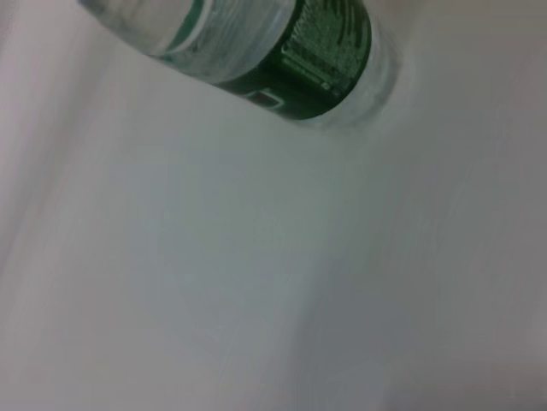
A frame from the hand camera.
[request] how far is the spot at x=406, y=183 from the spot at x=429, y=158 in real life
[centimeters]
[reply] roughly 1.4 cm
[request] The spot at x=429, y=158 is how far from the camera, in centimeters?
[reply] Somewhere near 21.4 cm.
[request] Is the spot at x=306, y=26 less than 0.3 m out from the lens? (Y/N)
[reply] Y
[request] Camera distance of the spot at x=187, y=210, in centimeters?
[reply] Maybe 29.1 cm.
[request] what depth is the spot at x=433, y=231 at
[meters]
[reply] 0.209 m, roughly.
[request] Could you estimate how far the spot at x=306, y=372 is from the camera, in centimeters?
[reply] It's about 23.5 cm away.
